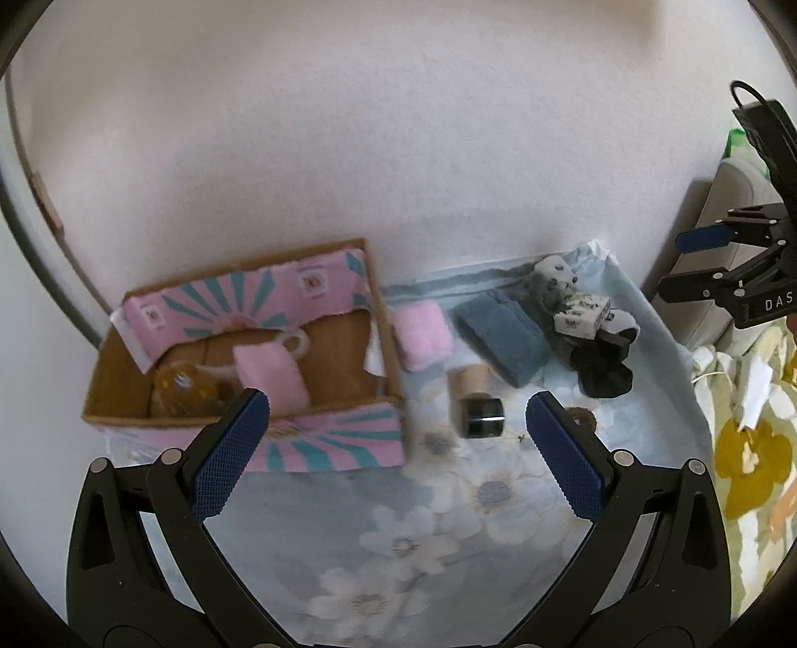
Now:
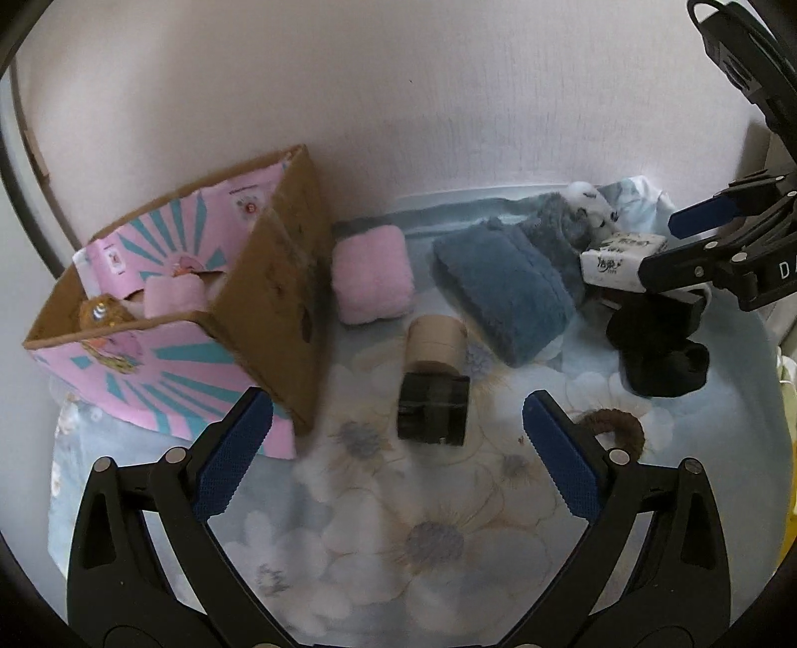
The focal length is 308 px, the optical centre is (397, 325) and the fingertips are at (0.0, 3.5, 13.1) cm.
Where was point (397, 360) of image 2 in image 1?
[446, 390]
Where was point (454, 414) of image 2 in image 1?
[497, 424]
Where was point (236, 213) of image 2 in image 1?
[301, 286]
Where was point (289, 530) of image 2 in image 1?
[410, 509]
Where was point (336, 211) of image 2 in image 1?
[378, 280]
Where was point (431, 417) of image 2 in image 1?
[485, 427]
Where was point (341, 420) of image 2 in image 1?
[423, 434]
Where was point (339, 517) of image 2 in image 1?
[438, 492]
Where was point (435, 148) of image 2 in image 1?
[455, 236]
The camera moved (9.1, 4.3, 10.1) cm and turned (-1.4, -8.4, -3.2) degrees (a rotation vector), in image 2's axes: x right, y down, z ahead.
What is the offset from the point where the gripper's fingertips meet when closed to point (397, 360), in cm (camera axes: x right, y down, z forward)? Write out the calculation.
Match in image 1: (446, 390)
Lens distortion: small
Without the rotation = (446, 390) rotated by (1.4, 8.4, 3.2) degrees = (490, 388)
Disparity in x = 490 - 397 = 93 px
Pixels from centre = 490 - 397 = 93 px
Depth = (focal length * move right - pixels from centre * move ahead) / disparity = (308 * 9.1 - 93 * 10.1) / 93 = (2802.8 - 939.3) / 93 = 1863.5 / 93 = 20.0 cm
Right of the camera = (x - centre x) * depth / focal length = (397 - 397) * 20.0 / 308 = 0.0 cm
Down from the camera = (y - centre y) * depth / focal length = (360 - 325) * 20.0 / 308 = 2.3 cm
Offset = (right, down, depth) - fingertips = (0.0, 2.3, 20.0) - (0.0, 3.5, 13.1) = (0.0, -1.2, 6.9) cm
Between the fingers? no
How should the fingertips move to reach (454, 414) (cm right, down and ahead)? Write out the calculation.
Match in image 1: (497, 424)
Lens distortion: too large to triangulate
Depth by eye ≈ 14.1 cm
Right of the camera ≈ 2.7 cm
Down from the camera ≈ 4.3 cm
Offset = (right, down, depth) - fingertips = (2.7, 4.3, 14.1) - (0.0, 3.5, 13.1) = (2.7, 0.8, 1.0) cm
Between the fingers? maybe
